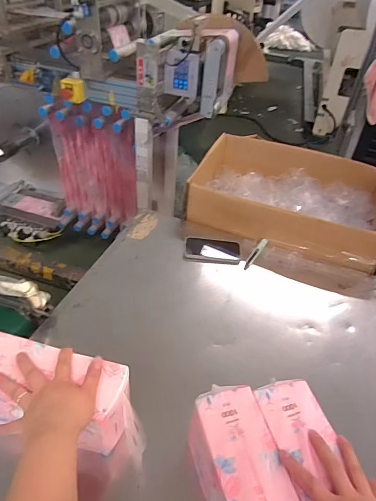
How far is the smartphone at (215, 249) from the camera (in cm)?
93.7
